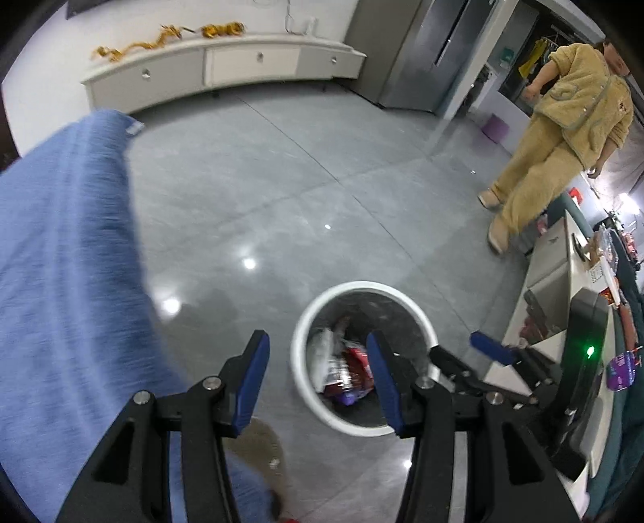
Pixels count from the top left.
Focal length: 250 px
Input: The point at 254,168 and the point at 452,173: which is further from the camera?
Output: point at 452,173
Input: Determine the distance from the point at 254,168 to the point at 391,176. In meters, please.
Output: 0.618
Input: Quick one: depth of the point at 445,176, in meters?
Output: 1.253
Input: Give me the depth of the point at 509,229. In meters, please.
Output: 1.013
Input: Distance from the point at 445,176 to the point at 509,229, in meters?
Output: 0.494
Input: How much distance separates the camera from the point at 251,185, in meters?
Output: 0.821
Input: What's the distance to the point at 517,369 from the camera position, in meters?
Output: 0.163
